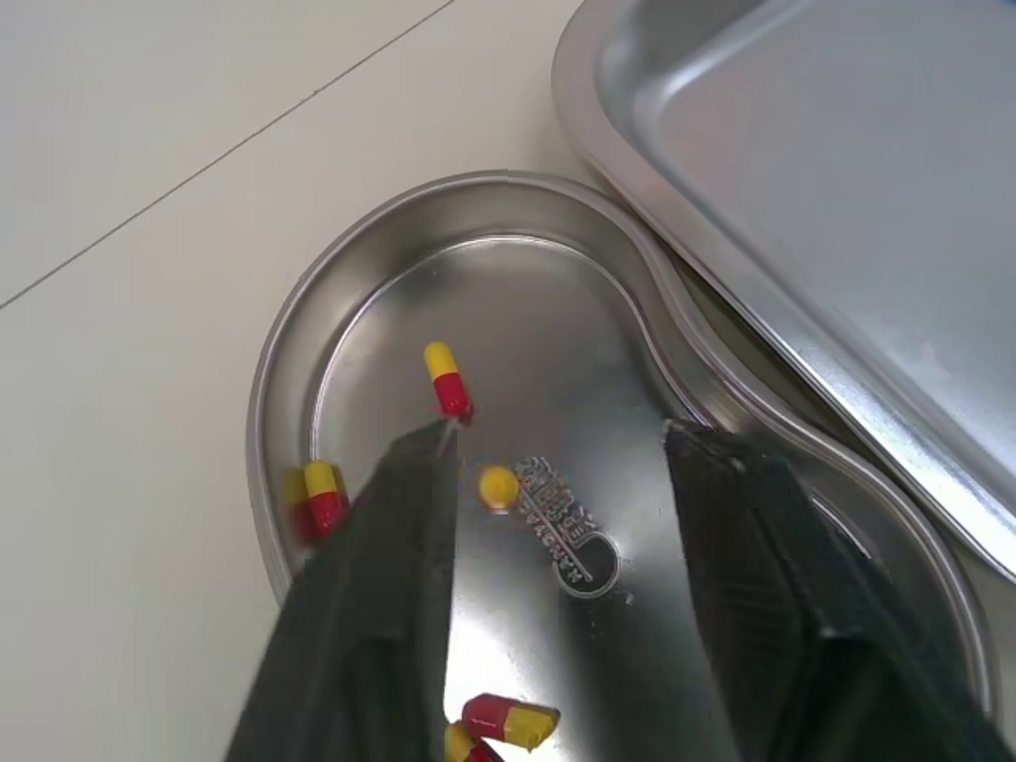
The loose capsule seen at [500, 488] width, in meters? Close to 0.011 meters.
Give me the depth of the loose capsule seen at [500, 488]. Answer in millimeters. 158 millimeters or so.
